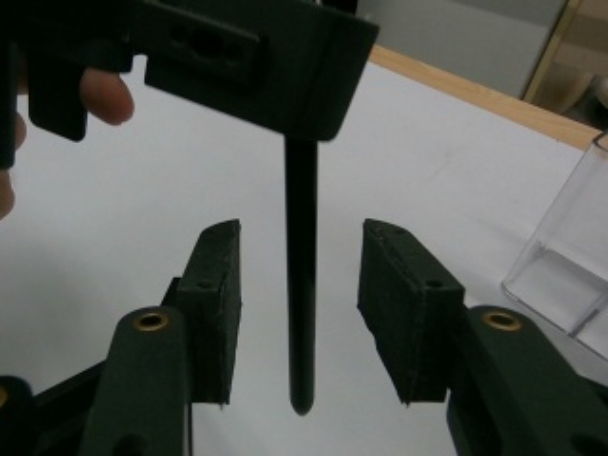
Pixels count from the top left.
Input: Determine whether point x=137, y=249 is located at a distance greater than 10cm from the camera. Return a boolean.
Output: True
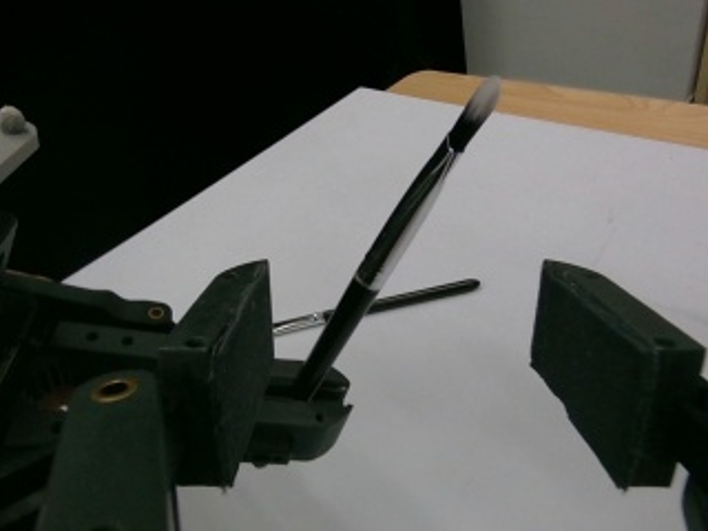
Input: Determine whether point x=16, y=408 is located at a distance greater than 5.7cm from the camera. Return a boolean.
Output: True
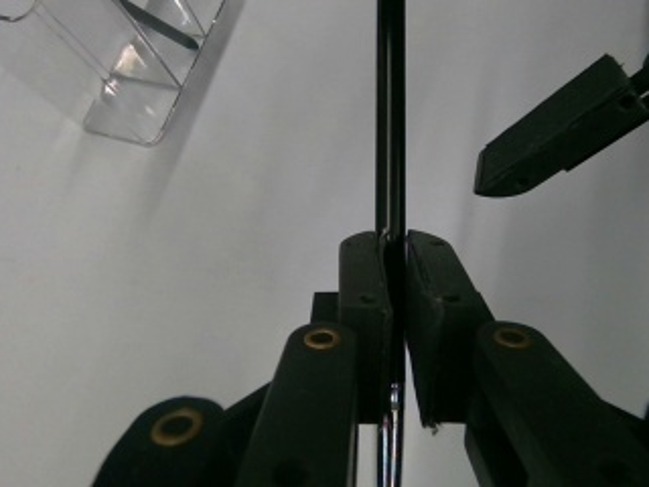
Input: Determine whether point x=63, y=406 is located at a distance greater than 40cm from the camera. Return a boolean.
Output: False
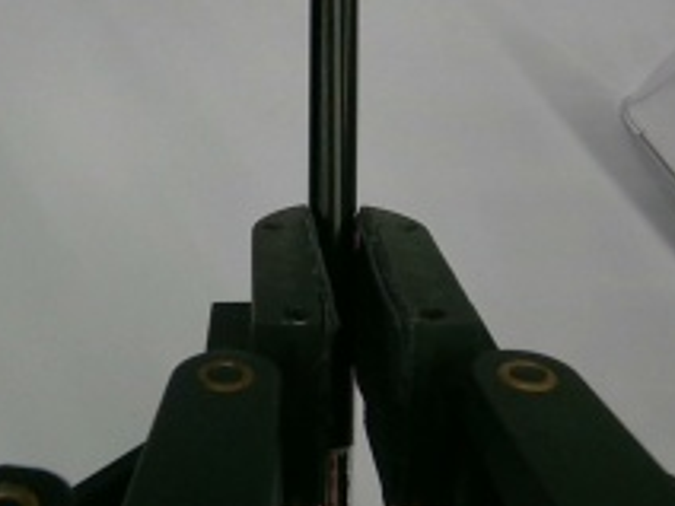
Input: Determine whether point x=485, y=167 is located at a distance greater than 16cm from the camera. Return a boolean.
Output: True
